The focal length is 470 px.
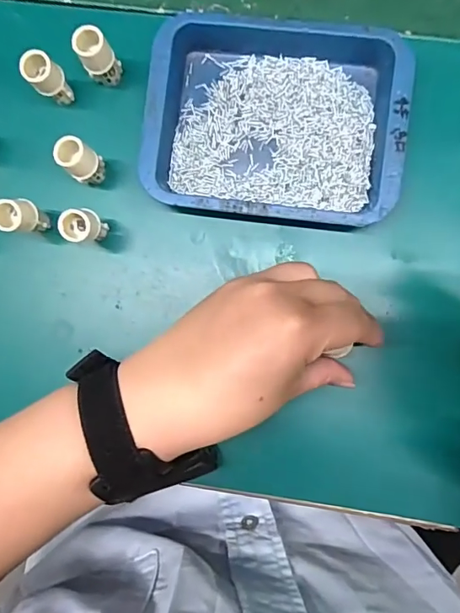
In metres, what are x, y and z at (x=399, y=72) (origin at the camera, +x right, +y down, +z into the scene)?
(0.101, -0.139, 0.281)

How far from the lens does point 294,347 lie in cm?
22.4

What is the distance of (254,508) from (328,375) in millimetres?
121

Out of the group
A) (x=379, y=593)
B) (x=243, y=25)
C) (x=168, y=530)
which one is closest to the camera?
(x=379, y=593)

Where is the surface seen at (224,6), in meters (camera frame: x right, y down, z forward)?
(-0.004, -0.198, 0.312)

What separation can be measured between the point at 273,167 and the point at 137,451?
191 mm

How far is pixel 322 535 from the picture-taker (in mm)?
318

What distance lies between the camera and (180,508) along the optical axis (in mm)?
346

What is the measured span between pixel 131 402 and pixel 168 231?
125 mm

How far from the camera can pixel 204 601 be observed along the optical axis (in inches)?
8.51

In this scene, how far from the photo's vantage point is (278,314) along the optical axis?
225mm

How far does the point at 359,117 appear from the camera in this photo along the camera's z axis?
0.979 feet

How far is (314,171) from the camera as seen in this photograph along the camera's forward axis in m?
0.298

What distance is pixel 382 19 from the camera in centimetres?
30.8

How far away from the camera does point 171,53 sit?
0.955 ft

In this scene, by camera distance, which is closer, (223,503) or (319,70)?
(319,70)

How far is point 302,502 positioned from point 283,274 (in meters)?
0.187

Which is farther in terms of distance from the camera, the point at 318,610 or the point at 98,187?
the point at 98,187

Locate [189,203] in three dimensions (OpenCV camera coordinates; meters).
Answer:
(-0.025, -0.063, 0.288)

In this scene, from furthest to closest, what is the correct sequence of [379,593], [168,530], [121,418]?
[168,530], [379,593], [121,418]

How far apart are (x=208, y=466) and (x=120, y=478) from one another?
0.072 meters

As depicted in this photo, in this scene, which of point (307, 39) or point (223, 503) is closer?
point (307, 39)
